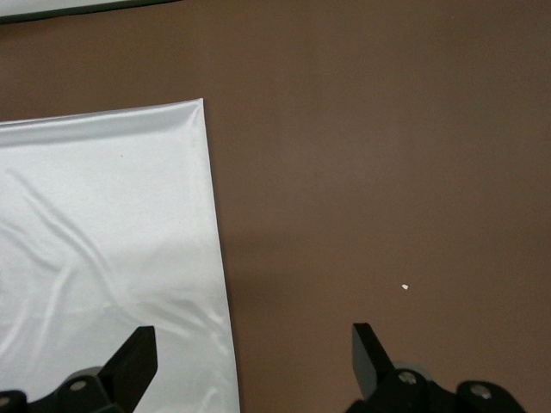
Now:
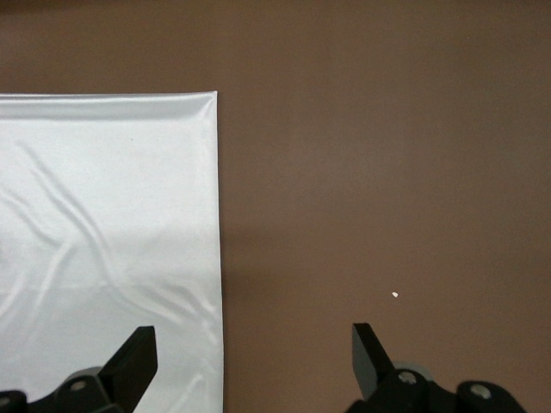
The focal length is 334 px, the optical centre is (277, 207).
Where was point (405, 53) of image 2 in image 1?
[390, 40]
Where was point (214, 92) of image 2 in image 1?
[200, 99]
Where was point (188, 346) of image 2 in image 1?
[199, 360]
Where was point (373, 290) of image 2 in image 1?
[382, 285]
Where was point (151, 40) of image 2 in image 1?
[132, 53]
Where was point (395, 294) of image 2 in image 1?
[405, 287]
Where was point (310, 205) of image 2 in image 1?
[309, 204]
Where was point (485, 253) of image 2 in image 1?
[493, 236]
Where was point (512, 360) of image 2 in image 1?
[533, 343]
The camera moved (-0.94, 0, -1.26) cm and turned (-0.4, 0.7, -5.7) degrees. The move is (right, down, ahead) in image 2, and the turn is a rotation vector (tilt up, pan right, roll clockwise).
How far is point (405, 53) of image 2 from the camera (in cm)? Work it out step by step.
Match in image 1: (390, 40)
Lens distortion: small
Corrected for the turn = (390, 40) rotated by (0.4, -0.7, 5.7) degrees = (402, 50)
Shift in x = 402 − 405 = -3 px, too small to triangulate
Estimated depth ≈ 55.8 cm
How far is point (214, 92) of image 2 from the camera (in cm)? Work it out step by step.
Match in image 1: (200, 99)
Lens distortion: small
Corrected for the turn = (200, 99) rotated by (0.4, -0.7, 5.7) degrees = (207, 89)
Shift in x = 207 − 214 = -7 px, too small to triangulate
Estimated depth ≈ 56.4 cm
